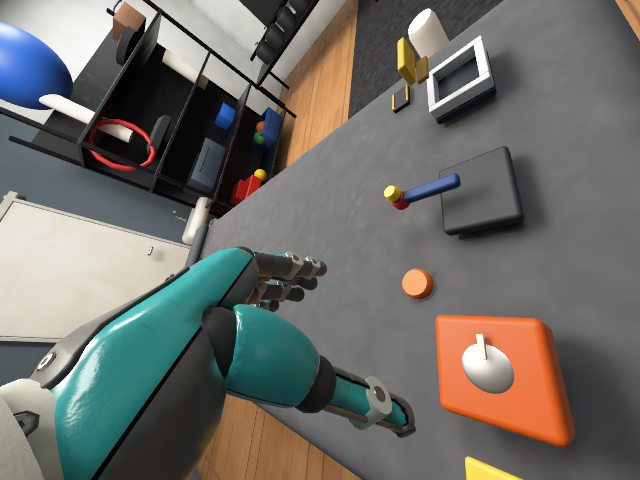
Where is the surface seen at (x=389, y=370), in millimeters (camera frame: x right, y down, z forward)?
(109, 205, 361)

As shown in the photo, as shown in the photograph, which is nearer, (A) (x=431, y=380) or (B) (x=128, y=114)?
(A) (x=431, y=380)

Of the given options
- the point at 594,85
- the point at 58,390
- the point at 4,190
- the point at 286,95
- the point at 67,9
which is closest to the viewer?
the point at 58,390

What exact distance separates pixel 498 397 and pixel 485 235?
20.0 cm

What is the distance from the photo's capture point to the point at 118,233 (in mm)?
2418

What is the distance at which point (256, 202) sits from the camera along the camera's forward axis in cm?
107.1

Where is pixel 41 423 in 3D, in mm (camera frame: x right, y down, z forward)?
(-37, 24, 31)

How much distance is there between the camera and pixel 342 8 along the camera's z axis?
3430mm

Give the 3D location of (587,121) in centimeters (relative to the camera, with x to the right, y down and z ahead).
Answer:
(32.3, -14.3, 27.7)

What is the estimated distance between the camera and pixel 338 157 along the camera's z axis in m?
0.666

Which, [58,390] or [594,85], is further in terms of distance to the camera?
[594,85]

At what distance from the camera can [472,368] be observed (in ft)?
0.738

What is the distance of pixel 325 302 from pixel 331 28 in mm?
4514

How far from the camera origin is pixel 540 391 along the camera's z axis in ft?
0.617

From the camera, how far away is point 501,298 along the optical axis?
0.937 feet

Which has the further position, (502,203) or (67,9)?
(67,9)

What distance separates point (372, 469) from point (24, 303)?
3.015 m

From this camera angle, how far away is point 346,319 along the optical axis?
0.457m

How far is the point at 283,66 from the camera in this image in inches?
171.14

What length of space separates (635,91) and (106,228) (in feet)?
10.846

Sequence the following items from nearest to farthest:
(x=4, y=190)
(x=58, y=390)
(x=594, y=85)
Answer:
(x=58, y=390) → (x=594, y=85) → (x=4, y=190)

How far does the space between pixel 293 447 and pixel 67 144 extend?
307.0cm

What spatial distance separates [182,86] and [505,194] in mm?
3660
